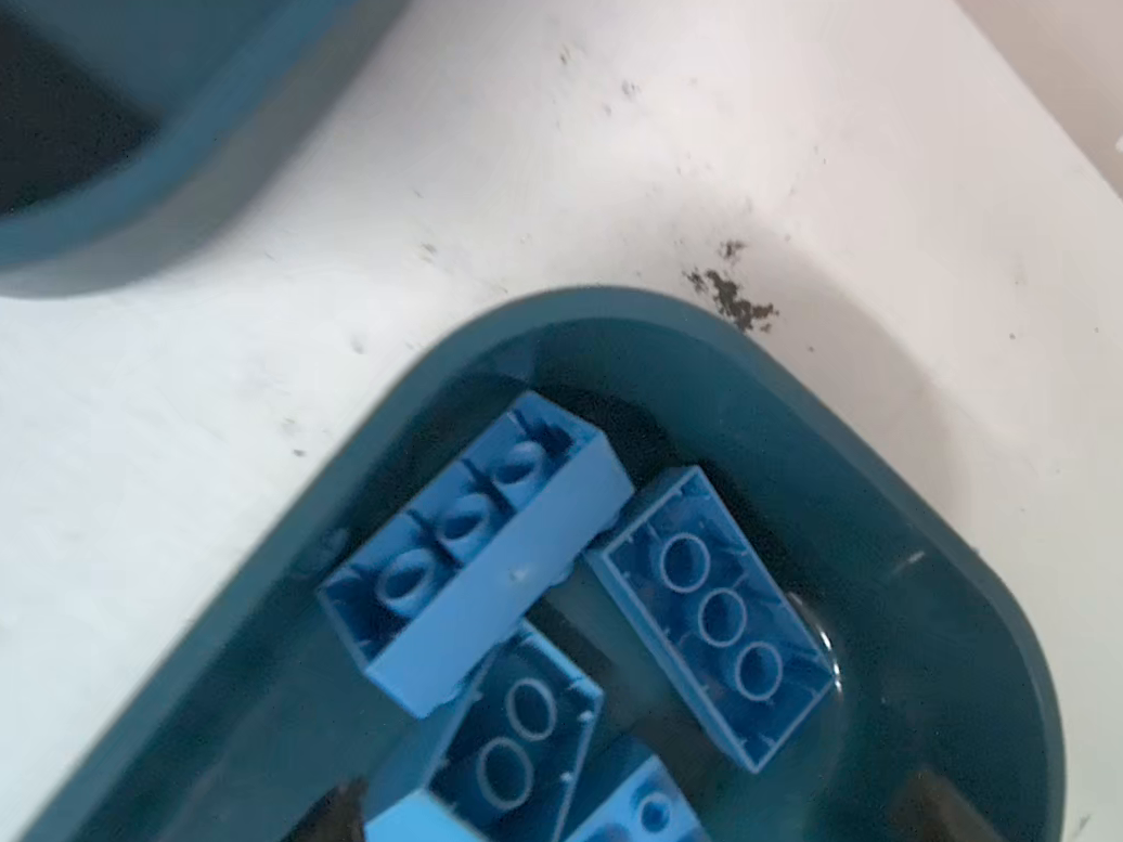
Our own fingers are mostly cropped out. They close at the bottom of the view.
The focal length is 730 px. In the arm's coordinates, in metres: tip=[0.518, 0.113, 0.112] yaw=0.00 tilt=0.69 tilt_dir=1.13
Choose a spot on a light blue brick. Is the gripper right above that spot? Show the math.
Light blue brick: pixel (468, 801)
Going straight down, the gripper lands at: (518, 685)
Error right in the picture: about -0.013 m
Error up in the picture: about -0.016 m
Picture right, in the arm's axes = (cos(yaw), sin(yaw)) = (cos(0.00), sin(0.00)) = (1.000, 0.000)
Picture up, in the arm's axes = (-sin(yaw), cos(yaw)) = (0.000, 1.000)
Move = error right * picture right + error up * picture up = -0.013 * (1.000, 0.000) + (-0.016) * (0.000, 1.000) = (-0.013, -0.016) m
Goal = tip + move = (0.518, 0.113) + (-0.013, -0.016) = (0.505, 0.097) m
Length of the move = sqrt((-0.013)^2 + (-0.016)^2) = 0.021 m
Lined up (within 0.02 m)? 0.021 >= 0.02, so no
